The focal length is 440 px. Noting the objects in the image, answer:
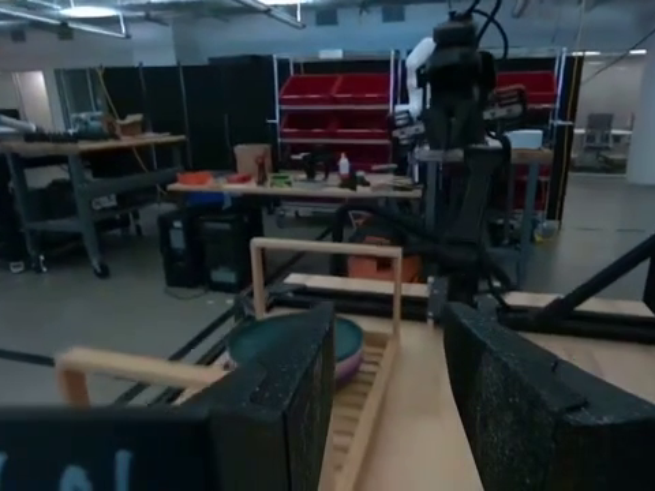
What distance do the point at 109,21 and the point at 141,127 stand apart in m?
1.817

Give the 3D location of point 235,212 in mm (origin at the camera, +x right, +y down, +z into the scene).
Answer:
(-752, -274, 3704)

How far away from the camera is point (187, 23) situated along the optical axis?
5035 mm

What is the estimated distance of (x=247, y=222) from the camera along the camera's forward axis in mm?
3465

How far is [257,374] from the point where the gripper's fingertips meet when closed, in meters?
0.048

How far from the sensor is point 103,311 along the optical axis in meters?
3.093

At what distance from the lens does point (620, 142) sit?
476.4 cm

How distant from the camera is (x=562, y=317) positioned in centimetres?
74.2

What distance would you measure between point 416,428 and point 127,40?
18.526 feet

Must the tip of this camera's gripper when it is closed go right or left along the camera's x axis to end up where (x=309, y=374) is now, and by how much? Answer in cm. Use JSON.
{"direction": "left", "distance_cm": 2.1}

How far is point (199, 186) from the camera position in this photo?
11.009 ft

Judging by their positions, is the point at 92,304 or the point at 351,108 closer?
the point at 92,304

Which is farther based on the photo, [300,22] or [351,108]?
[300,22]

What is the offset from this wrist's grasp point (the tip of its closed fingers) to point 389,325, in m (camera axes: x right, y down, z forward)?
(0.097, 0.126, 0.698)

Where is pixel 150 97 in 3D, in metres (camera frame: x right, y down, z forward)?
(-1.819, -1.529, 4.699)

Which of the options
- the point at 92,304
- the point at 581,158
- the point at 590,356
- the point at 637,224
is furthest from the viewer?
the point at 581,158

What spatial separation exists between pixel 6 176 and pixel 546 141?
174.17 inches

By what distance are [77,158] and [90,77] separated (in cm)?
183.6

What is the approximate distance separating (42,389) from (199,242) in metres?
1.447

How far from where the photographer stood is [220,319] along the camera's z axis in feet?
9.564

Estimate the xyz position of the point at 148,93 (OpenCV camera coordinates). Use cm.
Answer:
(-184.6, -157.0, 469.7)

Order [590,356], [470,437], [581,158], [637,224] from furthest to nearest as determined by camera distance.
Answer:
[581,158] → [637,224] → [590,356] → [470,437]

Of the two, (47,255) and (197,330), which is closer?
(197,330)

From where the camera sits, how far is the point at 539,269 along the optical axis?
3.267m

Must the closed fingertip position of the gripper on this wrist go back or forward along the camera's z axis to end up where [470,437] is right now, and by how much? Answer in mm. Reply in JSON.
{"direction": "back", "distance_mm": 21}

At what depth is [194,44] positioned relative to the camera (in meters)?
5.080

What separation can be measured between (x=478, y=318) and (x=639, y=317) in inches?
33.70
